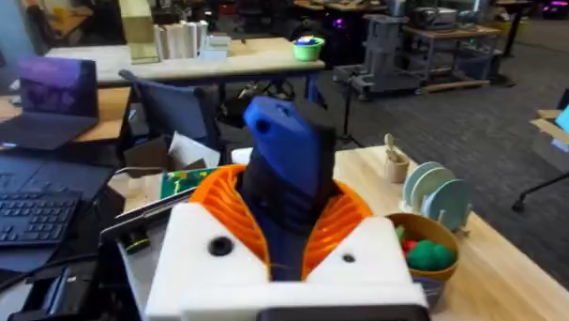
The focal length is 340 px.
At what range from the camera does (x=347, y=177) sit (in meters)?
0.898

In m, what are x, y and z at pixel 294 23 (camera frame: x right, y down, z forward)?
(0.125, -1.661, 4.139)

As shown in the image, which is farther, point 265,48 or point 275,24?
point 275,24

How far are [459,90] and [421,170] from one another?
13.204ft

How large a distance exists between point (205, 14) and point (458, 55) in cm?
331.0

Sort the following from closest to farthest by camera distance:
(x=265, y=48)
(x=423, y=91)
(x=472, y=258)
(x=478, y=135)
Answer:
1. (x=472, y=258)
2. (x=265, y=48)
3. (x=478, y=135)
4. (x=423, y=91)

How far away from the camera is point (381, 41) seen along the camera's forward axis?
387.0 centimetres

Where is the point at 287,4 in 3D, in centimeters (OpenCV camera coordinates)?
(3.6, -199.5, 433.9)

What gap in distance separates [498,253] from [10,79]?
2122mm

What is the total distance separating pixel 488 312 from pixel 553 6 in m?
7.125

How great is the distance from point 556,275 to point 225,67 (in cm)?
216.5

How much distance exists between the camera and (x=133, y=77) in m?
1.505

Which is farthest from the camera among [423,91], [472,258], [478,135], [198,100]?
[423,91]

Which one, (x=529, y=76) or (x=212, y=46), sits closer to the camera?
(x=212, y=46)

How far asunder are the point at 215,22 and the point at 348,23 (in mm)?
1867

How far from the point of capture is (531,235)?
1.994 metres

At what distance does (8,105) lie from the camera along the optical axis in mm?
1504

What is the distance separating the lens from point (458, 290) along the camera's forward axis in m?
0.595

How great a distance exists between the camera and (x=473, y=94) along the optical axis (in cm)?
406.8

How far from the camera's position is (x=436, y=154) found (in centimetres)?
280.9

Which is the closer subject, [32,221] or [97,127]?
[32,221]

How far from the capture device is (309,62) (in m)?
2.349

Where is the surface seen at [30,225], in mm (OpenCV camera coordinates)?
(-504, 129, 679)
